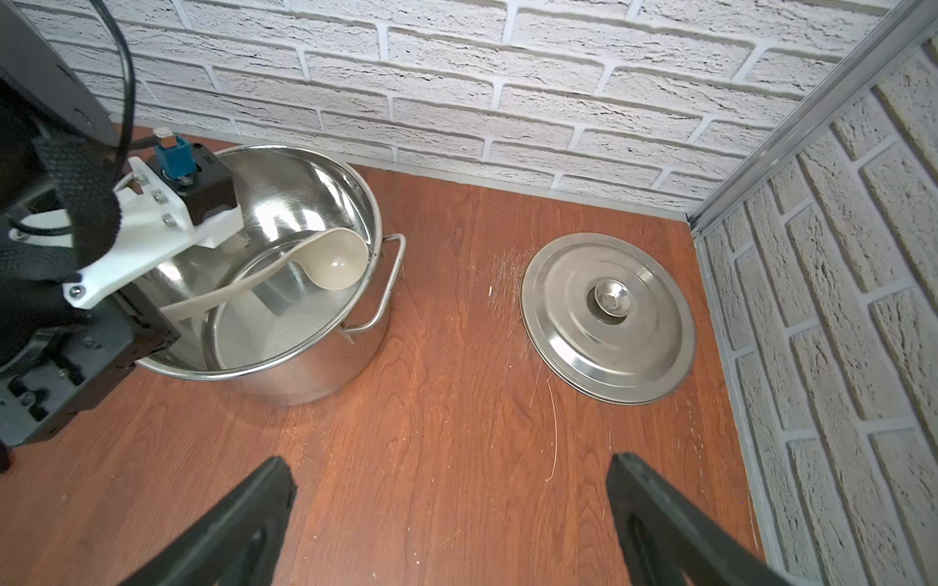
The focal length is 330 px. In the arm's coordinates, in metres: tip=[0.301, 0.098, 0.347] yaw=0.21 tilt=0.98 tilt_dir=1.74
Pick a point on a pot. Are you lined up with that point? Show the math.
Pot: pixel (314, 376)
Spot straight below the gripper: (435, 486)
Offset right in the picture ≈ -0.128 m
Offset up in the picture ≈ 0.090 m
Picture right, in the arm's axes = (cos(yaw), sin(yaw)) = (cos(0.21), sin(0.21)) = (0.978, 0.208)
Picture up, in the arm's axes = (-sin(yaw), cos(yaw)) = (-0.208, 0.978)
Move = offset right × picture right + offset up × picture up = -0.128 × (0.978, 0.208) + 0.090 × (-0.208, 0.978) = (-0.144, 0.061) m
Target = tip + move = (0.301, 0.098) + (-0.144, 0.061) = (0.157, 0.159) m
Length of the move = √((-0.144)² + 0.061²) = 0.156 m
Lined up (within 0.02 m)? 0.156 ≥ 0.02, so no
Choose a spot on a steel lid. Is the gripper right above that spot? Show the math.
Steel lid: pixel (608, 318)
Spot straight below the gripper: (435, 486)
Offset right in the picture ≈ 0.247 m
Offset up in the picture ≈ 0.204 m
Picture right, in the arm's axes = (cos(yaw), sin(yaw)) = (cos(0.21), sin(0.21)) = (0.978, 0.208)
Picture up, in the arm's axes = (-sin(yaw), cos(yaw)) = (-0.208, 0.978)
Move = offset right × picture right + offset up × picture up = 0.247 × (0.978, 0.208) + 0.204 × (-0.208, 0.978) = (0.199, 0.251) m
Target = tip + move = (0.301, 0.098) + (0.199, 0.251) = (0.500, 0.349) m
Length of the move = √(0.199² + 0.251²) = 0.320 m
Lined up (within 0.02 m)? 0.320 ≥ 0.02, so no
